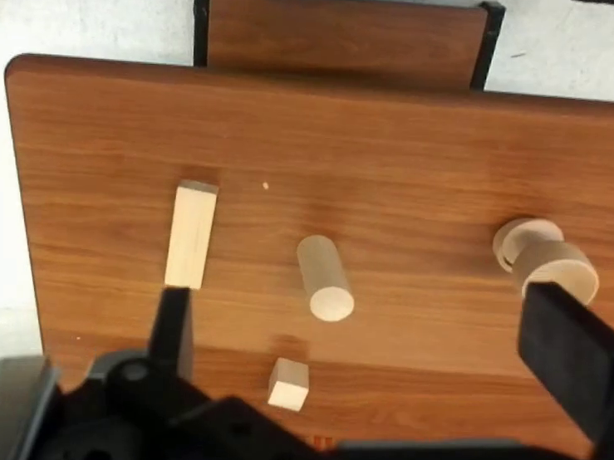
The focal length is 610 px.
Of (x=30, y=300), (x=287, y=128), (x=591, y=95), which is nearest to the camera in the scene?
(x=287, y=128)

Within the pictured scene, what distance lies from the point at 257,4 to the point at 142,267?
2.354 feet

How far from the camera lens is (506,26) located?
1165mm

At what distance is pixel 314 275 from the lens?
1.444 feet

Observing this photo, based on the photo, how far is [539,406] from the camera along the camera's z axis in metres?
0.568

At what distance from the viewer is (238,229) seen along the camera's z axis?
0.474 m

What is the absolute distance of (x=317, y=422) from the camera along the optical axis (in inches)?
23.00

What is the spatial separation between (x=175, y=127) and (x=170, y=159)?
0.085ft

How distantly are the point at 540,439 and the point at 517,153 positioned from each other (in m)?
0.301

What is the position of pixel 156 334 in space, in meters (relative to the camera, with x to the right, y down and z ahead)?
(-0.032, 0.022, 0.127)

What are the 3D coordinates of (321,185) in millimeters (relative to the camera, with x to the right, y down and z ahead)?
(10, -33, 454)

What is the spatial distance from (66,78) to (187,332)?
1.102 ft

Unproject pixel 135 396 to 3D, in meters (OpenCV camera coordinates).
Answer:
(-0.030, 0.029, 0.103)

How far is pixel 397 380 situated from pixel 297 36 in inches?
28.68

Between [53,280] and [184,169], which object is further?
[53,280]

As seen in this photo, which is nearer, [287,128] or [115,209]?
[287,128]

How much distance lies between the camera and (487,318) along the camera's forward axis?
51.6 centimetres

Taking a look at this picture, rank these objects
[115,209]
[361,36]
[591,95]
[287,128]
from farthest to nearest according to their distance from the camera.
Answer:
[591,95], [361,36], [115,209], [287,128]

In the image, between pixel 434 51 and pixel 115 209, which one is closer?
pixel 115 209

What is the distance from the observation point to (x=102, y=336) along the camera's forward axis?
20.87 inches

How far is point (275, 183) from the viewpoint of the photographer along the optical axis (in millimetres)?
454

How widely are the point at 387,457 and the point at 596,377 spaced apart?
0.202 ft

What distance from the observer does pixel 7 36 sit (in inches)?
44.79
